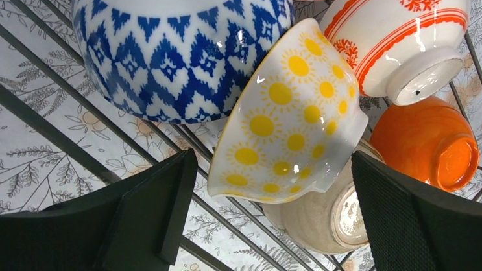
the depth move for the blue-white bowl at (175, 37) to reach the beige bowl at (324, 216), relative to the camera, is farther
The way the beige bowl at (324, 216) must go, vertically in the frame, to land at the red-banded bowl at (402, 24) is up.
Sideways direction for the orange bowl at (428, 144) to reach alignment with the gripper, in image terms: left.
